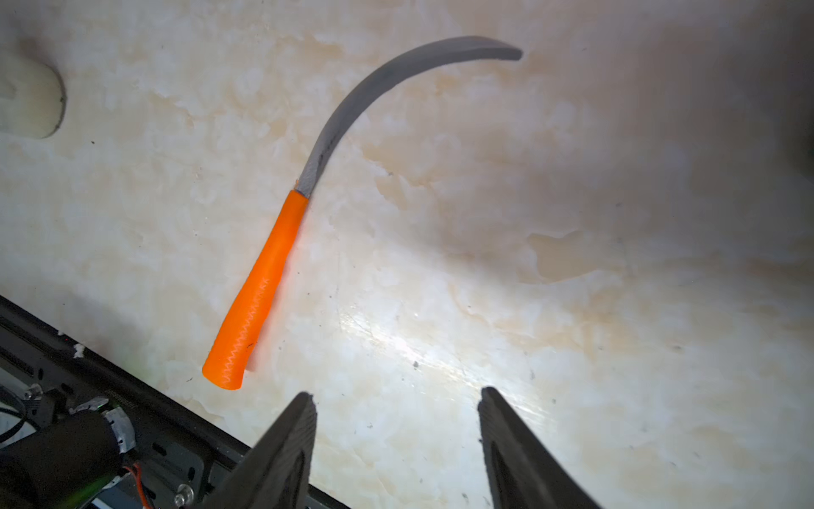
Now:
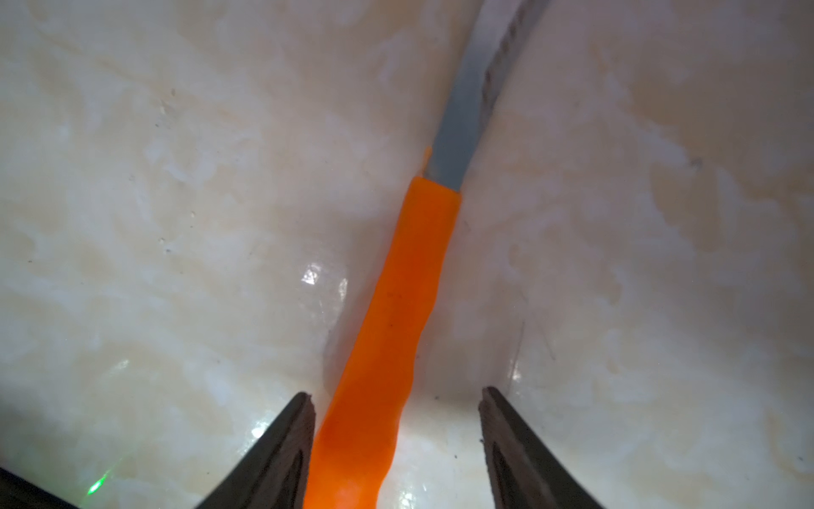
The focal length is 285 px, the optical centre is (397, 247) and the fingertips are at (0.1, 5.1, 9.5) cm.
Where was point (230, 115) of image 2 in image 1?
[221, 176]
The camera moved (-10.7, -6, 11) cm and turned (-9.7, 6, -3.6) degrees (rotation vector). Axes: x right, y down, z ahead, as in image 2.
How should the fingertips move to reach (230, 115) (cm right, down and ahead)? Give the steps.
Match in image 1: (221, 176)
Lens distortion: small
With the camera's turn undone = (221, 176) rotated by (9.7, -6, 3.6) degrees = (170, 100)
Shift in x = 170 − 230 = -60 px
Pixels from centre = 170 − 397 = -227 px
Depth = (focal length × move right − pixels from centre × move ahead) / shift = (285 × (-10.7) − (-227) × 11) / (-60) = (-3049.5 − (-2497)) / (-60) = -552.5 / (-60) = 9.2 cm
Right of the camera ≈ -5.4 cm
Down from the camera ≈ -3.9 cm
Offset = (right, down, depth) − fingertips = (-5.4, -3.9, 9.2) − (0.1, 5.1, 9.5) = (-5.5, -9.0, -0.3) cm
Would closing now pinch that exact spot? no
